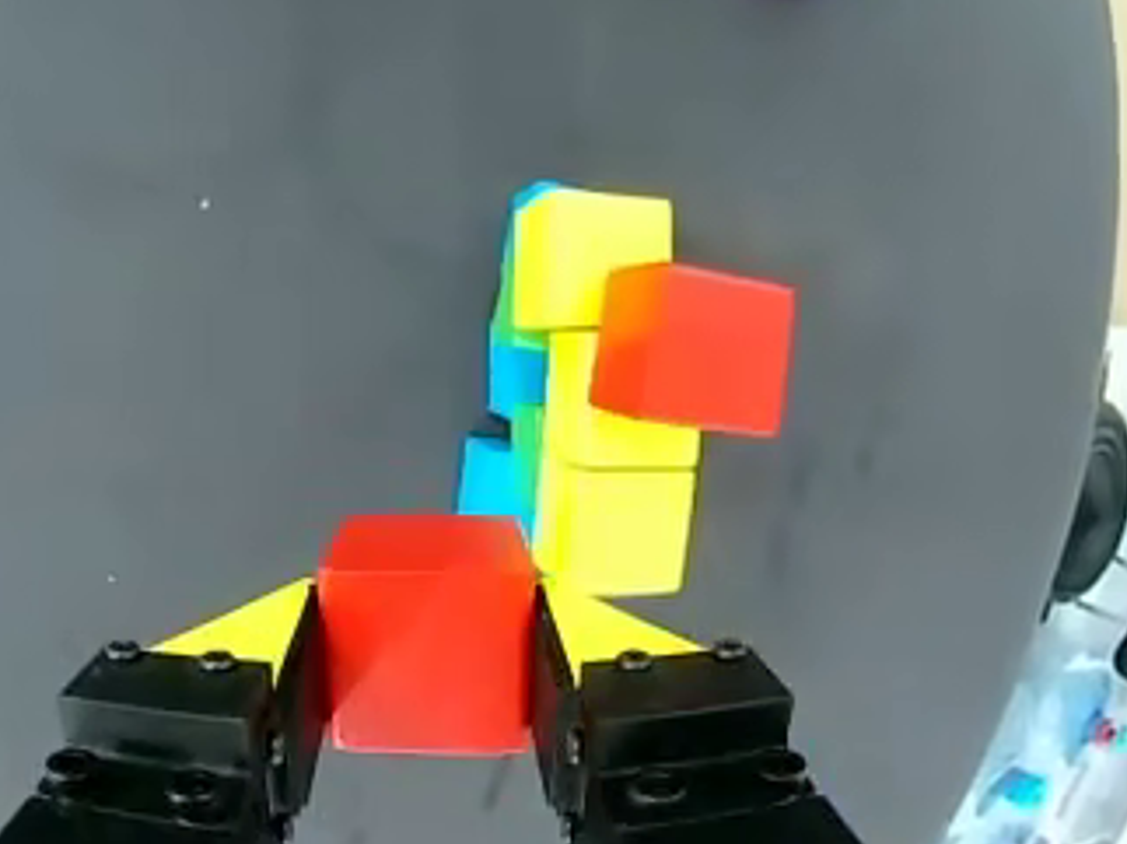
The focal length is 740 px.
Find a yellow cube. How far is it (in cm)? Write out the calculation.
Position in the image: (575, 239)
Opposite edges: (591, 194), (591, 327)
Size in the image = 327 − 194 = 133 px
Actual size ≈ 2.9 cm
Distance from the camera = focal length × actual size / size in the image = 740 × 2.9 / 133 = 16.1 cm
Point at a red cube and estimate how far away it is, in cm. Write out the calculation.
Position in the image: (691, 348)
Opposite edges: (683, 425), (708, 270)
Size in the image = √((708 − 683)² + (425 − 270)²) = 157 px
Actual size ≈ 2.9 cm
Distance from the camera = focal length × actual size / size in the image = 740 × 2.9 / 157 = 13.7 cm
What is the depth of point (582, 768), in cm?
7.3
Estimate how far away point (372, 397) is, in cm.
23.8
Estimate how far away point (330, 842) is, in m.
0.232
